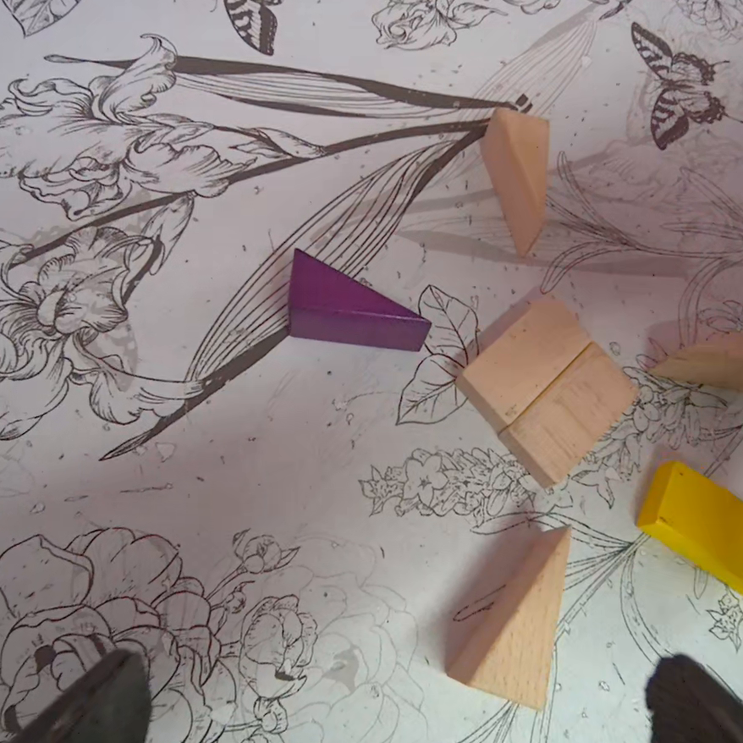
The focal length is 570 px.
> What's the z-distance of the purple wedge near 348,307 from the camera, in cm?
About 22.8 centimetres from the camera.
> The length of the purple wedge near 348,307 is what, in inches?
Around 2.2 inches long.
